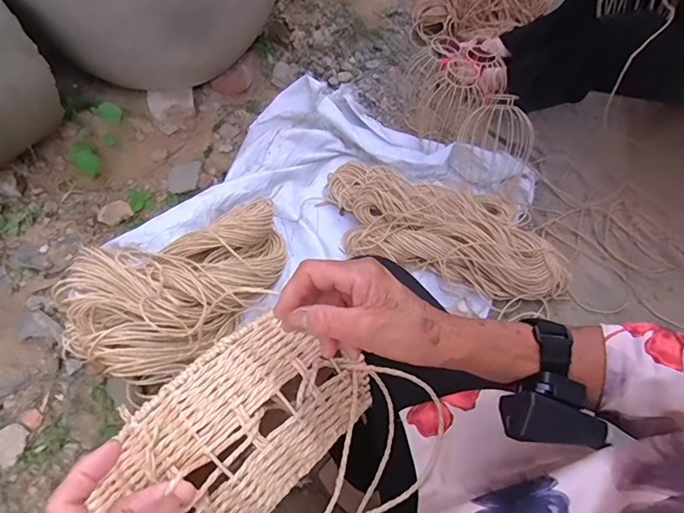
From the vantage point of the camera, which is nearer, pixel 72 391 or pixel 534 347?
pixel 534 347

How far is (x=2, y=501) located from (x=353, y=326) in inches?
31.23

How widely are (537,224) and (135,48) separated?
3.693ft

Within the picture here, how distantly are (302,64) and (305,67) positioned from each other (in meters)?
0.02

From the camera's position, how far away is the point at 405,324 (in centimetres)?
31.5

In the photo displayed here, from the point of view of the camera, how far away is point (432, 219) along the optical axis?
1109 mm

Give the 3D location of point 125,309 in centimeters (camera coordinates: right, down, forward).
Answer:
(-38.1, 9.3, 80.9)

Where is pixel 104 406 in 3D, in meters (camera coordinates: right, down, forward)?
(-0.440, 0.278, 0.852)

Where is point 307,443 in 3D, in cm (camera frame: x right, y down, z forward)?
(-2.8, 14.7, 36.3)

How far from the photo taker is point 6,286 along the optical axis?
1003 mm

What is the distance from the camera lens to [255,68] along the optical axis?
4.815ft

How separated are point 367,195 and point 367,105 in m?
0.50

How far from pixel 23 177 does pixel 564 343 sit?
4.204ft

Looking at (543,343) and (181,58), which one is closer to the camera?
(543,343)

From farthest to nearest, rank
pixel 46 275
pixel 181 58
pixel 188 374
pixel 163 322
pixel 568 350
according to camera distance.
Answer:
1. pixel 181 58
2. pixel 46 275
3. pixel 163 322
4. pixel 188 374
5. pixel 568 350

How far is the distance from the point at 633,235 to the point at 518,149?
39.5cm

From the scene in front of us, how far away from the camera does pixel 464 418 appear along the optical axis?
423mm

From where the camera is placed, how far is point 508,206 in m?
1.20

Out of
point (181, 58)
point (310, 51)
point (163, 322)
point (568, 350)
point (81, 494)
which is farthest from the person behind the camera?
point (310, 51)

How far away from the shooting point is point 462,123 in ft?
4.60

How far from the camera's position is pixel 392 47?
1691 mm

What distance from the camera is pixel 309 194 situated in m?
1.22

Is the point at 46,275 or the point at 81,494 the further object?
the point at 46,275
